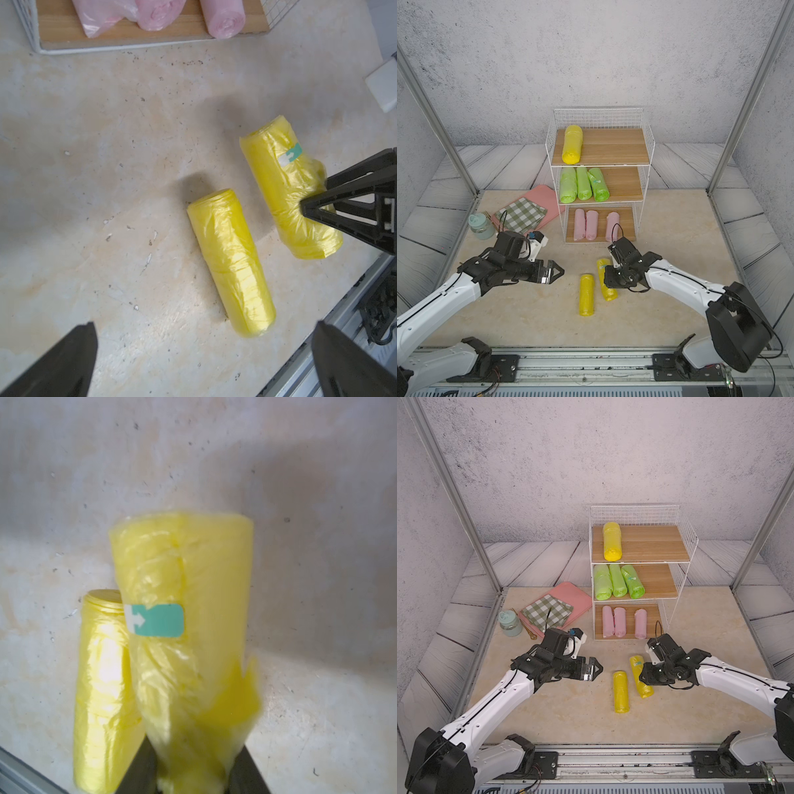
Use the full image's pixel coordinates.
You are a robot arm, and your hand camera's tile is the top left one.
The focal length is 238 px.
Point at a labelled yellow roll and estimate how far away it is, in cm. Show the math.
Position in the image: (284, 185)
Endpoints: (268, 123), (326, 257)
Span in the image = √((326 - 268)² + (257 - 123)²) = 146 px
Physical span ≈ 13.4 cm
Distance = focal length · physical span / span in the image = 238 · 13.4 / 146 = 21.8 cm
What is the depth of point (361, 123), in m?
0.455
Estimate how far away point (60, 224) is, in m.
0.195
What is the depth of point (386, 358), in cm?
40.6
